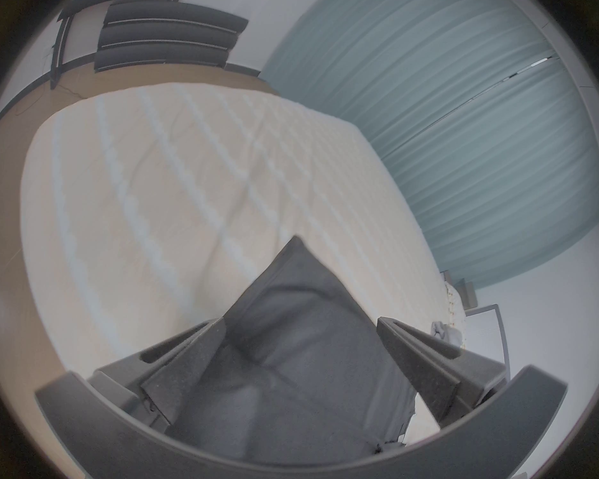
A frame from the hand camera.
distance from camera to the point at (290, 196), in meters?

Around 0.285 m.

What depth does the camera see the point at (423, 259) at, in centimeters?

Around 78.5 cm.

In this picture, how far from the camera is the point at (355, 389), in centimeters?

Around 20.5 cm.

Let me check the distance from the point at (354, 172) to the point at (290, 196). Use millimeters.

Around 372 mm.

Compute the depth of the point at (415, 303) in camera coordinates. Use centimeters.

Around 49.4 cm.

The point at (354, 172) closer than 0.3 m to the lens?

No.

